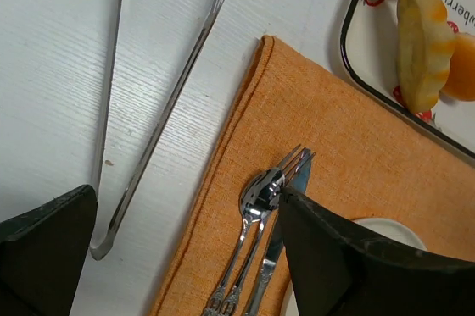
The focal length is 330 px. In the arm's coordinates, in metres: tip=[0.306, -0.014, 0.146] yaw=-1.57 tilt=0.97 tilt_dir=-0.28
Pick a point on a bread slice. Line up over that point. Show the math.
Bread slice: at (426, 34)
Where the gripper would land: (131, 181)
Offset right in the image: about 0.255 m
Offset up in the image: about 0.136 m
Image right, in the arm's axes = (cos(yaw), sin(yaw)) = (cos(-1.57), sin(-1.57)) = (0.001, -1.000)
Image up, in the arm's axes = (-sin(yaw), cos(yaw)) = (1.000, 0.001)
Move = offset right * image right + offset up * image up = 0.255 * (0.001, -1.000) + 0.136 * (1.000, 0.001) = (0.136, -0.255) m
New position = tip + move = (0.306, -0.014) + (0.136, -0.255) = (0.442, -0.269) m
Length of the move = sqrt(0.136^2 + (-0.255)^2) = 0.289 m
Lined up before moving (within 0.02 m)? 0.289 >= 0.02, so no
